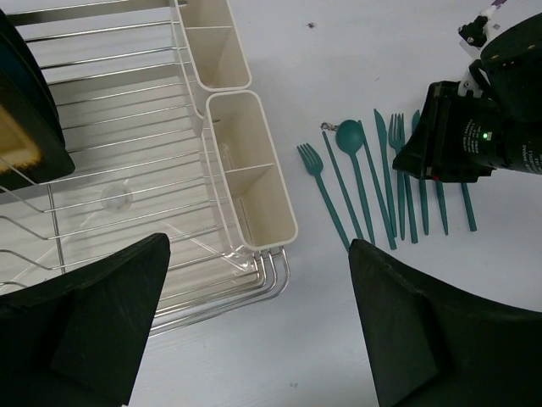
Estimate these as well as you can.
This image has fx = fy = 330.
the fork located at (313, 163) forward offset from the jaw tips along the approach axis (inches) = 9.7
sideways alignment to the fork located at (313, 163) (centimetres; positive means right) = 6.1
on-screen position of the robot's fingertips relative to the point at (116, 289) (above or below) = above
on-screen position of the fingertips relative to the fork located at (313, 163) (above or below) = below
